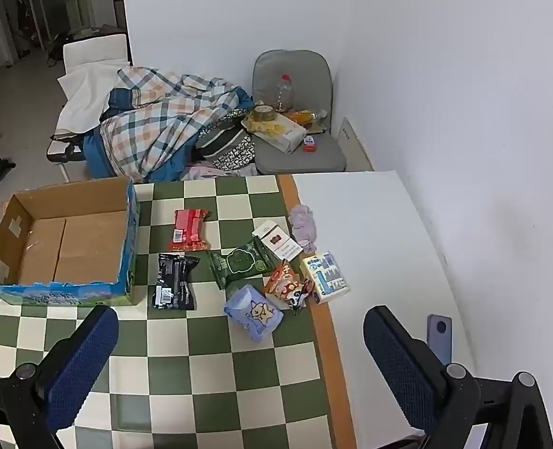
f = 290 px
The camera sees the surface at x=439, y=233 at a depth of 0.72 meters.
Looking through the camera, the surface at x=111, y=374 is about 0.42 meters away.
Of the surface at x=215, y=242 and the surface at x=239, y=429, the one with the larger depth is the surface at x=215, y=242.
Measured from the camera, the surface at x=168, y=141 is 1.08 meters away.
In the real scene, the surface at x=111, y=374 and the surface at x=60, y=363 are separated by 0.49 meters, point to point.
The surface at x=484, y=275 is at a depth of 0.56 meters.
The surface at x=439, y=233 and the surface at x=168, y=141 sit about 1.01 meters from each other.
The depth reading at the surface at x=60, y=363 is 0.06 meters.
